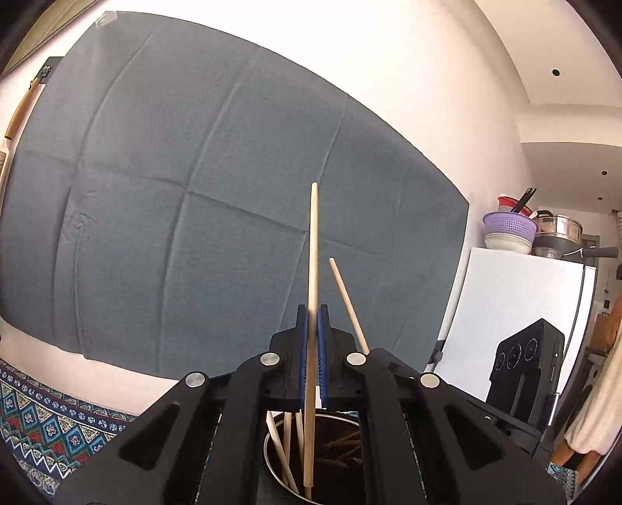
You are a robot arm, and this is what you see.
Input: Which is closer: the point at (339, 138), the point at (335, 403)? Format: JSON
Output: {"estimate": "point at (335, 403)"}
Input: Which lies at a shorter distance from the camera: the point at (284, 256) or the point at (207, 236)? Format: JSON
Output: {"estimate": "point at (207, 236)"}
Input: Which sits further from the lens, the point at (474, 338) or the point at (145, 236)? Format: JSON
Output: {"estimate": "point at (474, 338)"}
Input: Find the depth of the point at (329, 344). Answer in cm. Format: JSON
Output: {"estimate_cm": 8.8}
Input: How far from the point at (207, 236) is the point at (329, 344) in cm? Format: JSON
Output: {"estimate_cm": 29.1}
